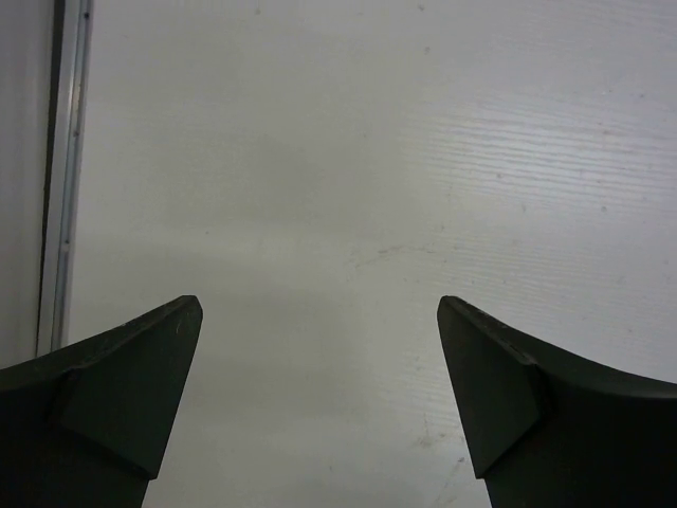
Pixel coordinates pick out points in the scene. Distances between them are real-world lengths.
From the spot at pixel <496, 119>, how far is the spot at pixel <272, 286>?
=> 17.1 centimetres
is there a metal edge rail here
Yes or no?
=> yes
distance camera the spot at pixel <77, 130>
=> It's 25.9 centimetres away.
